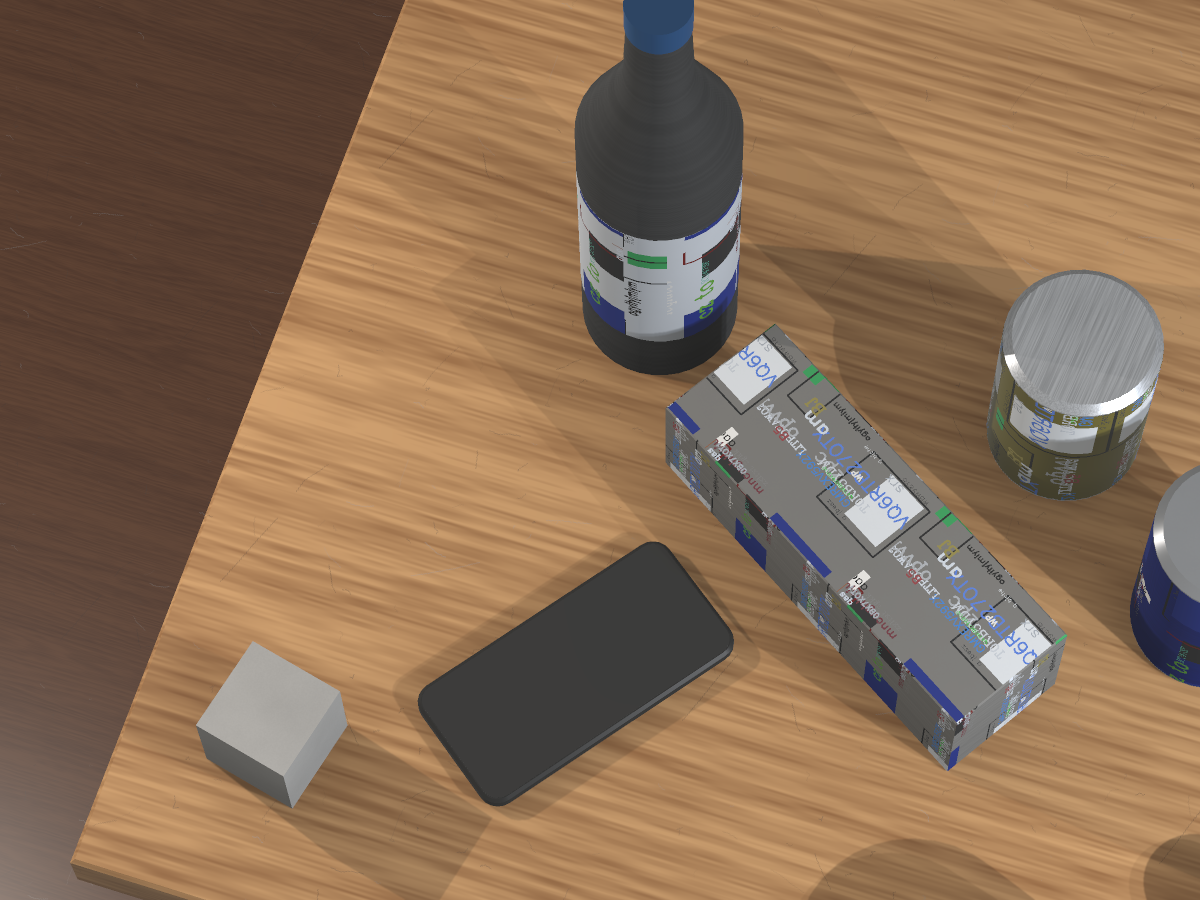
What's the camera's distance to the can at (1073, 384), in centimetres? About 187 cm
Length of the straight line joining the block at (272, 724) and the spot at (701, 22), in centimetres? About 44 cm
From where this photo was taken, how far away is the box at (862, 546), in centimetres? About 188 cm
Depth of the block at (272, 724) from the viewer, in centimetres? About 187 cm
